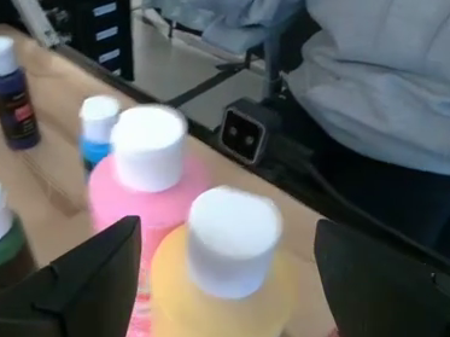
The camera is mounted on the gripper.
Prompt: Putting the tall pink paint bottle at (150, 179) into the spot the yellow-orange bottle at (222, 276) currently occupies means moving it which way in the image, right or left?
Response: right

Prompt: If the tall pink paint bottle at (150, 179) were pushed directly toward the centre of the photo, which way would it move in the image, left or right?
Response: right

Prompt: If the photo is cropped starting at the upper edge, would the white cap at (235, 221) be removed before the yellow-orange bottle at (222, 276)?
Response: yes

